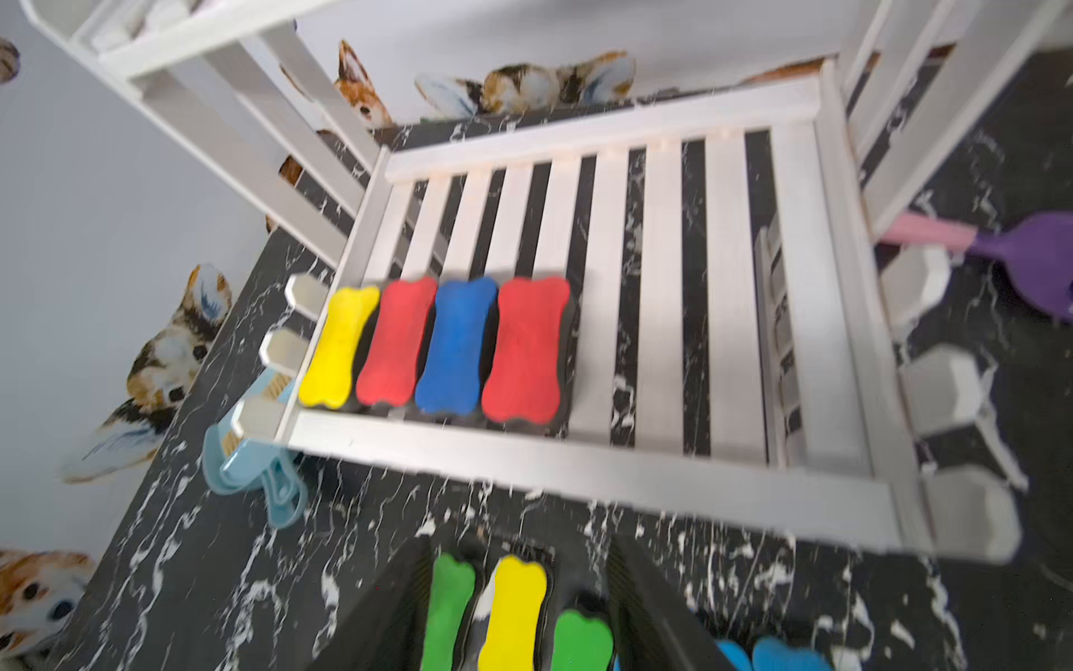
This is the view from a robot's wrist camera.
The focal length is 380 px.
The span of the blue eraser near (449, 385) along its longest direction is 0.068 m.
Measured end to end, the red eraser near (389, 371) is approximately 0.068 m.
